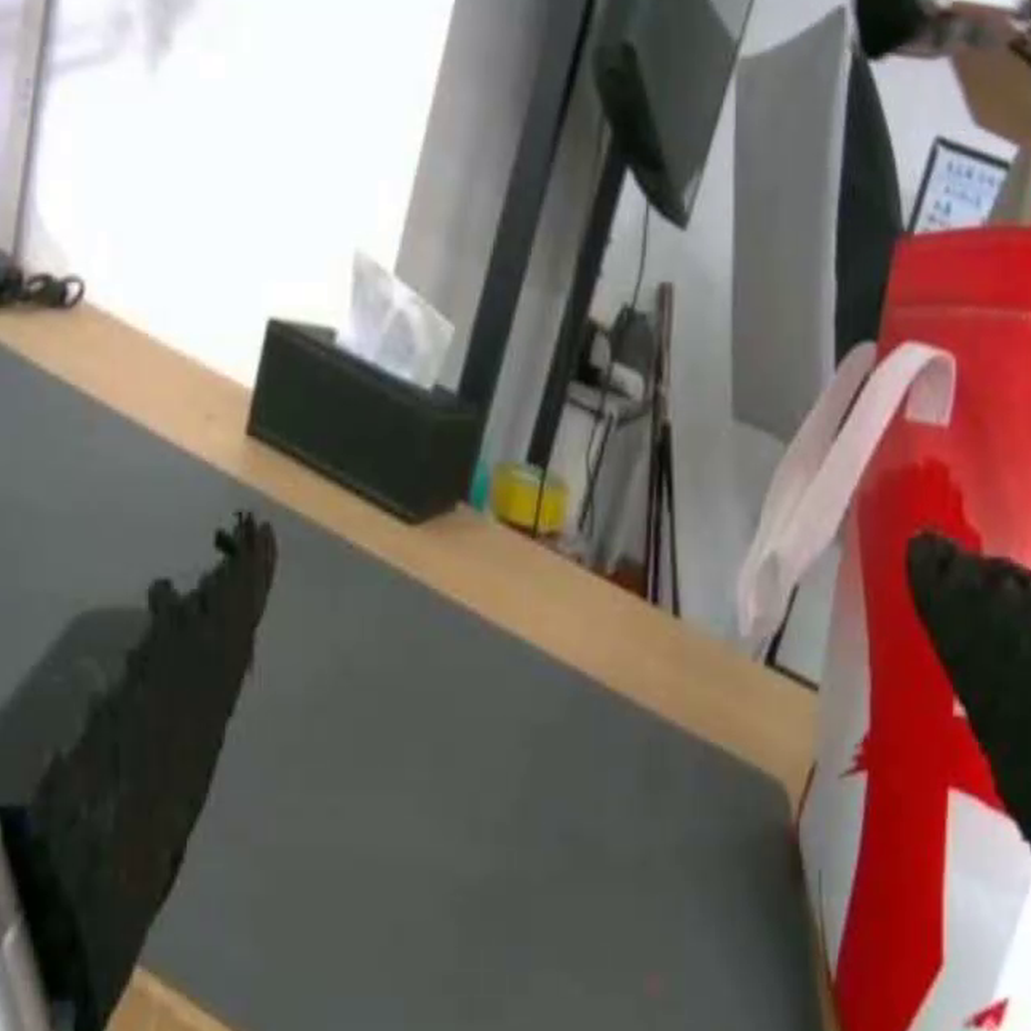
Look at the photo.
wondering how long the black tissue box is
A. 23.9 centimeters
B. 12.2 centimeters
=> A
